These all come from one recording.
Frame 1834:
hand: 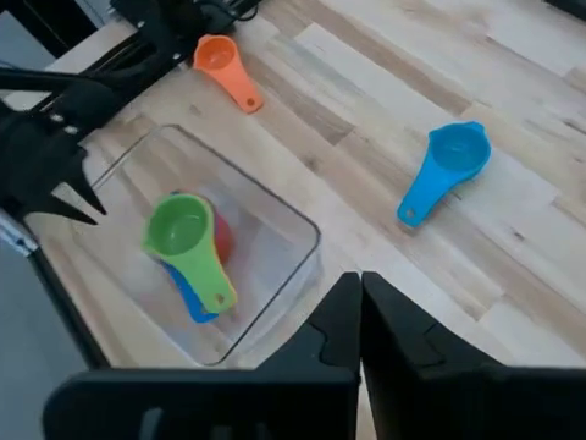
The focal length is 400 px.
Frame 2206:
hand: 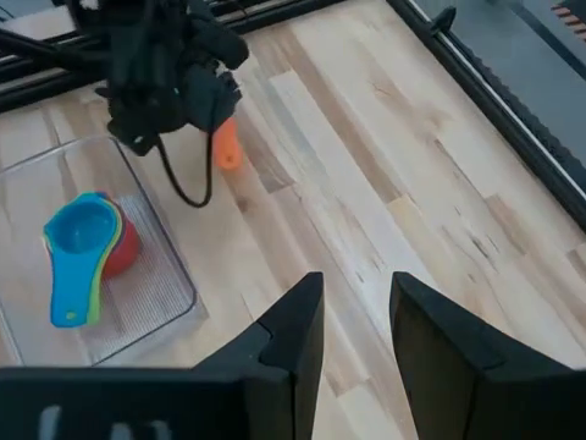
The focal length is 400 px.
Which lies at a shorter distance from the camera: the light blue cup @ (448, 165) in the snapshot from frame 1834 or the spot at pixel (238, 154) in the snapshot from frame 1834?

Pretty sure it's the light blue cup @ (448, 165) in the snapshot from frame 1834.

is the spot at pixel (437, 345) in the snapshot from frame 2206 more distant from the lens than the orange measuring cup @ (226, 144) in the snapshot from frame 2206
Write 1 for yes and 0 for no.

0

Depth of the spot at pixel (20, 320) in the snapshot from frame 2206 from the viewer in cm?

Roughly 47.3cm from the viewpoint.

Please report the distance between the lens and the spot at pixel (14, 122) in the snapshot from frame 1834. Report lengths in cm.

Roughly 31.2cm.

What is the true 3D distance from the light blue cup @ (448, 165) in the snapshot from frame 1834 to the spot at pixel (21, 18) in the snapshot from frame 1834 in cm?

I'd say 83.6cm.

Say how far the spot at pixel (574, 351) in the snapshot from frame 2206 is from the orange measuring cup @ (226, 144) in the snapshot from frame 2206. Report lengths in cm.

Best guess: 51.2cm.

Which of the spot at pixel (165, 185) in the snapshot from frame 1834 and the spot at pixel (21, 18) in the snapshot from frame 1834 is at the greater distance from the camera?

It's the spot at pixel (21, 18) in the snapshot from frame 1834.

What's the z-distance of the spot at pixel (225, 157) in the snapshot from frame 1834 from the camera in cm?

53.5cm or so.

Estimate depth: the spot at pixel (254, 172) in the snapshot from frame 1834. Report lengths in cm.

It's about 51.6cm away.

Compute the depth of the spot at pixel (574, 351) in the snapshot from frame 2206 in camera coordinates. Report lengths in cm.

Estimated at 44.9cm.

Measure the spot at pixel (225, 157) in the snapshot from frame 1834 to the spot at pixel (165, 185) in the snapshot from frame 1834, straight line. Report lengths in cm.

The distance is about 8.8cm.

